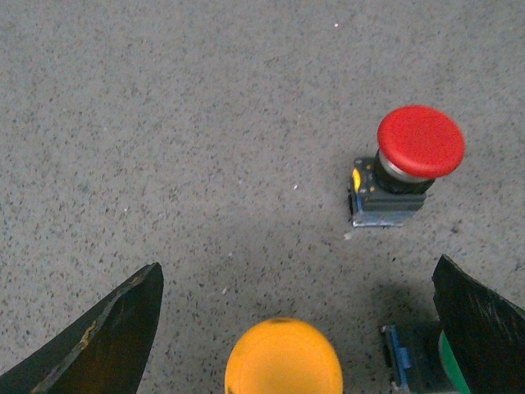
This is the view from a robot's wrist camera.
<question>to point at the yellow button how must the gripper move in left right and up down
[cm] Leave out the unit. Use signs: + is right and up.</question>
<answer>-0.2, -2.7</answer>
